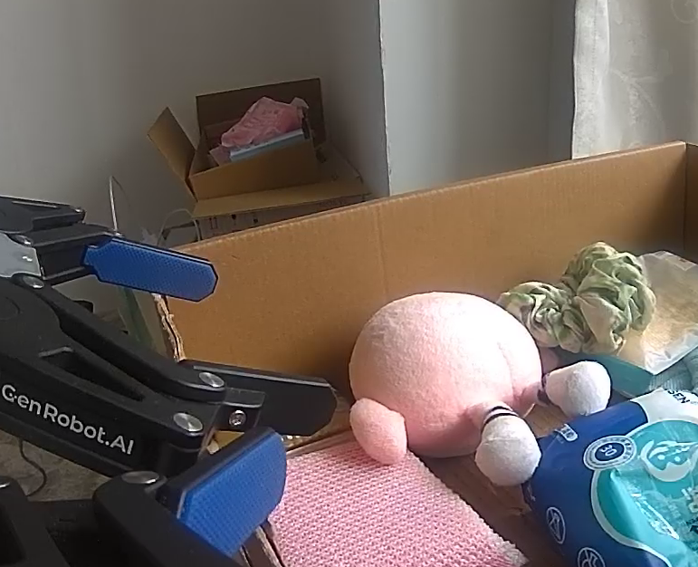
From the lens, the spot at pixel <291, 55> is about 59.1 in away.
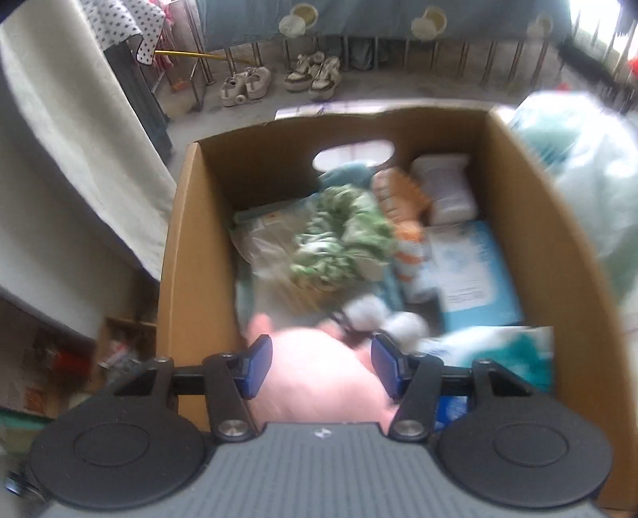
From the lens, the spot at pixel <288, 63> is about 47.6 in away.
